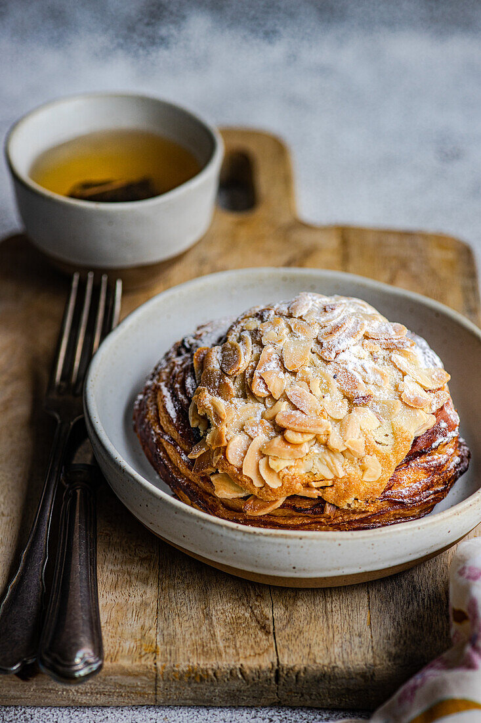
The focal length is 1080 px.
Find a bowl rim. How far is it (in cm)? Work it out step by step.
Pixel: (121, 204)
Endpoints: (4, 152), (222, 152)
Apparent size = 222 - 4 = 218 px
Actual size: about 9.4 cm
Distance from the camera = focal length * actual size / apparent size = 1080 * 9.4 / 218 = 46.6 cm
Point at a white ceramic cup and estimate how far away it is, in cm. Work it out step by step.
Pixel: (116, 219)
Endpoints: (12, 175), (216, 190)
Apparent size = sqrt((216 - 12)^2 + (190 - 175)^2) = 205 px
Actual size: about 8.8 cm
Distance from the camera = focal length * actual size / apparent size = 1080 * 8.8 / 205 = 46.4 cm
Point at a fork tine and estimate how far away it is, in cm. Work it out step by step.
Pixel: (83, 327)
Endpoints: (73, 385), (91, 271)
Apparent size = sqrt((91 - 73)^2 + (385 - 271)^2) = 115 px
Actual size: about 4.7 cm
Distance from the camera = focal length * actual size / apparent size = 1080 * 4.7 / 115 = 44.1 cm
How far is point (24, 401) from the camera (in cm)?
42.3
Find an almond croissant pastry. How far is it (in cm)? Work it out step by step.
Pixel: (305, 417)
Endpoints: (137, 409), (458, 428)
Apparent size = sqrt((458 - 137)^2 + (428 - 409)^2) = 322 px
Actual size: about 10.3 cm
Distance from the camera = focal length * actual size / apparent size = 1080 * 10.3 / 322 = 34.5 cm
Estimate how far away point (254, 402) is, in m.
0.35
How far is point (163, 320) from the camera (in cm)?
41.8
